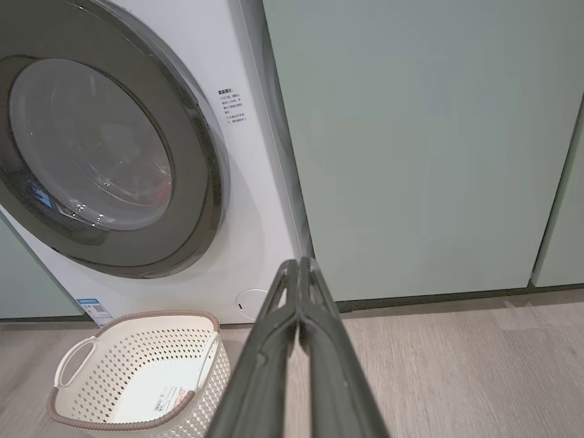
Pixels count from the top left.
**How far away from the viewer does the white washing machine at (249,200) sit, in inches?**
Approximately 20.5 inches

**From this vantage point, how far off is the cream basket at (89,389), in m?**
Approximately 0.581 meters

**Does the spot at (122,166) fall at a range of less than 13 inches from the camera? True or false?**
False

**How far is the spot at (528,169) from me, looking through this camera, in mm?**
Approximately 449 millimeters

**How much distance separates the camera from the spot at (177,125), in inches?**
Approximately 17.3 inches

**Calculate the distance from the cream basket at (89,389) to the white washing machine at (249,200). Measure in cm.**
Approximately 50.0 centimeters

